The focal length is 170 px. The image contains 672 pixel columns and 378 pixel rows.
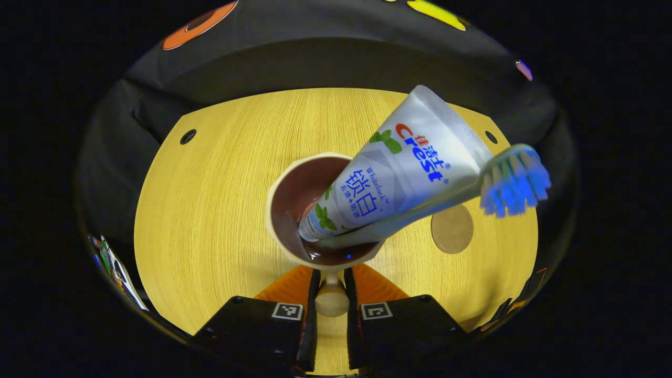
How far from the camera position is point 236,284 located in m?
0.185

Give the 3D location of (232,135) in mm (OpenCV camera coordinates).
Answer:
(-213, -140, 286)

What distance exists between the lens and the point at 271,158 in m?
0.264

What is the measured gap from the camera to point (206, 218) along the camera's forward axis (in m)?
0.222

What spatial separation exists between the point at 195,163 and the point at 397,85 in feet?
1.684

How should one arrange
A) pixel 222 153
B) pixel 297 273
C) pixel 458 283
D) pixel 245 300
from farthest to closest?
pixel 222 153 → pixel 458 283 → pixel 297 273 → pixel 245 300

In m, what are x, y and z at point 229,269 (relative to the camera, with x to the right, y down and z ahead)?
(-0.157, 0.129, 0.194)

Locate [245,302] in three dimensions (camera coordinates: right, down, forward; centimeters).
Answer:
(-4.5, 6.3, 6.0)

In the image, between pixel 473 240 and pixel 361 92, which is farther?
pixel 361 92

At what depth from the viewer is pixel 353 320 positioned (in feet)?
0.194

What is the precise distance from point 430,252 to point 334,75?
0.469 metres

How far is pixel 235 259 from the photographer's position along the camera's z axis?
20.1cm

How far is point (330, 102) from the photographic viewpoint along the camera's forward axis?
0.322 m

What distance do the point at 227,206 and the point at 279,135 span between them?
0.170m

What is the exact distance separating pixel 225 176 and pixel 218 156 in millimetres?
62

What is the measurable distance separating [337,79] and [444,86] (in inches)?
10.98

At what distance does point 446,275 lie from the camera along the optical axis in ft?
0.630

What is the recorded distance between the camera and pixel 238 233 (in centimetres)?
21.6

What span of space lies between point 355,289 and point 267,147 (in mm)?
278

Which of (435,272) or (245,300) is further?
(435,272)

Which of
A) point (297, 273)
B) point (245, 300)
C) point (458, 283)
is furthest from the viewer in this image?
point (458, 283)

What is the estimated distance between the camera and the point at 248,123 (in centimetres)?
29.8

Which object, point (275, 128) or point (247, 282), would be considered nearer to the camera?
point (247, 282)
